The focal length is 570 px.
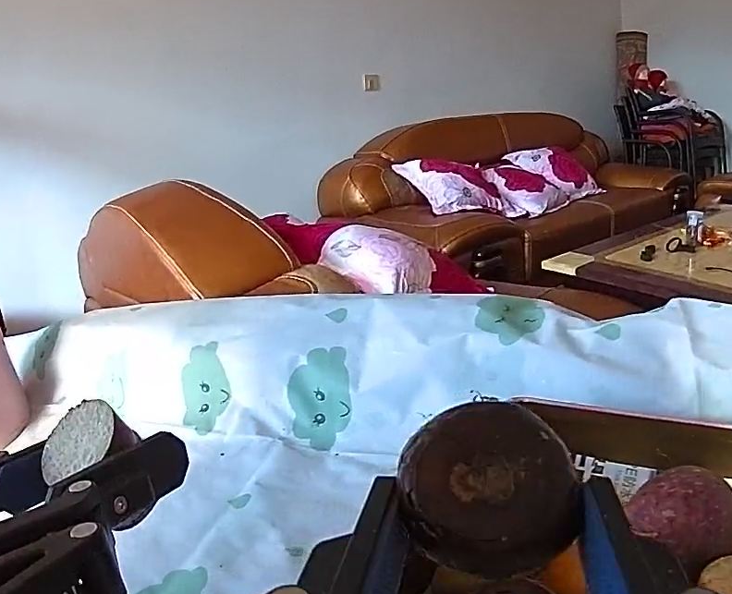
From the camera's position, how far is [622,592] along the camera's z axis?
0.07 meters

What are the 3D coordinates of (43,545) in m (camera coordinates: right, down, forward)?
(-0.073, 0.050, 0.100)

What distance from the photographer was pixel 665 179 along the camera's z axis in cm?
313.8

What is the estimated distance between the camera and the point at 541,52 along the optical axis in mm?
3579

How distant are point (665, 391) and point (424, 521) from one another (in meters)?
0.22

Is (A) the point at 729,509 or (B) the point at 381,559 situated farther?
(A) the point at 729,509

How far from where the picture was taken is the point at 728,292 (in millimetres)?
1297

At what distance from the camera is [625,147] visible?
3889 millimetres

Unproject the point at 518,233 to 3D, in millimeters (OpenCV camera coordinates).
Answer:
(633, -274, 2327)

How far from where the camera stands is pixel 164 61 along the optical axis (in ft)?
7.45

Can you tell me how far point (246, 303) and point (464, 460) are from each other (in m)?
0.33

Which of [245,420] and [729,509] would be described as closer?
[729,509]

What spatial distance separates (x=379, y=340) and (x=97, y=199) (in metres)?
2.27

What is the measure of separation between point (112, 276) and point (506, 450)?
1740 mm

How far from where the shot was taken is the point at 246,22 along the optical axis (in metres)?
2.44

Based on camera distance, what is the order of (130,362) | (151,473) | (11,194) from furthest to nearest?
1. (11,194)
2. (130,362)
3. (151,473)

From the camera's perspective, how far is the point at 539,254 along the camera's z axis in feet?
7.77
